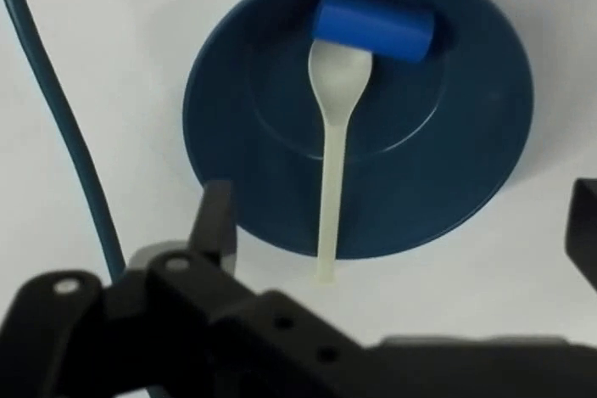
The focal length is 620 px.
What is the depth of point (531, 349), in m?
0.095
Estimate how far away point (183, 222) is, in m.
0.426
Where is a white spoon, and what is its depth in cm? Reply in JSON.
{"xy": [334, 153], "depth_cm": 36.7}
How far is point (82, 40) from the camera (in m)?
0.354
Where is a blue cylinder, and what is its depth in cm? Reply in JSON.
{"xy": [374, 26], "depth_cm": 31.9}
